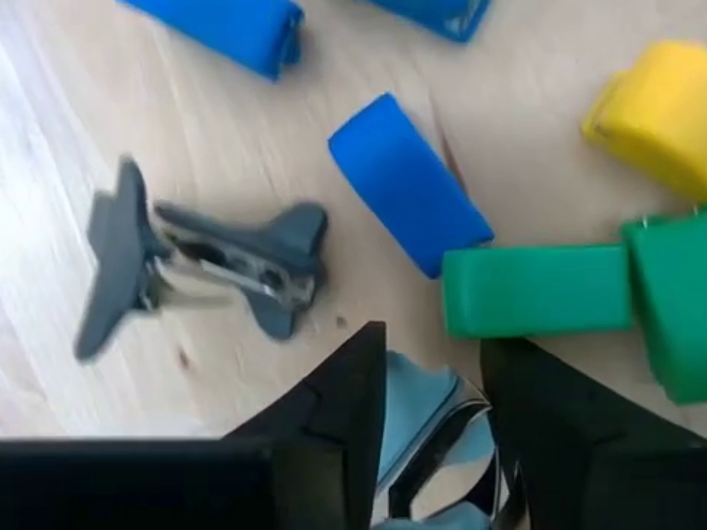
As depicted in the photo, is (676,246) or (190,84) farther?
(190,84)

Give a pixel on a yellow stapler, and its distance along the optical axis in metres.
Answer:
(701, 124), 0.077 metres

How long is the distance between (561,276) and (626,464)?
0.152 ft

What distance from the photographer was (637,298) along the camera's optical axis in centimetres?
9.4

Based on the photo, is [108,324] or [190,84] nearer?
[108,324]

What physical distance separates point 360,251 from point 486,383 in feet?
0.146

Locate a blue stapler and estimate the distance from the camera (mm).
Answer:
[410,183], 97 mm

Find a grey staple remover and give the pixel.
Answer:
[202,273]

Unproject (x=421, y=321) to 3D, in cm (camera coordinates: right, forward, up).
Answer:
(1.7, 11.7, -1.4)

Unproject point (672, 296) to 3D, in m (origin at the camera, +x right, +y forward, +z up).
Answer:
(0.061, 0.085, -0.006)

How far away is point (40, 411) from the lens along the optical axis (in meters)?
0.153

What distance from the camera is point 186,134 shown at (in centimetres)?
13.1

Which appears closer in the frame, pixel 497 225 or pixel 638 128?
pixel 638 128

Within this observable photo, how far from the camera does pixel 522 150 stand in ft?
0.351

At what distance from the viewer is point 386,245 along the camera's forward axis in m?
0.118

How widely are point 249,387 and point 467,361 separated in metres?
0.059

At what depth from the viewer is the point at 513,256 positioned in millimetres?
91

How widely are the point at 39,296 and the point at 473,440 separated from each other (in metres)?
0.131

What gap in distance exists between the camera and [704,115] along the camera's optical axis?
3.04 inches

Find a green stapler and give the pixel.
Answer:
[610,296]

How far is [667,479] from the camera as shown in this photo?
0.042 m
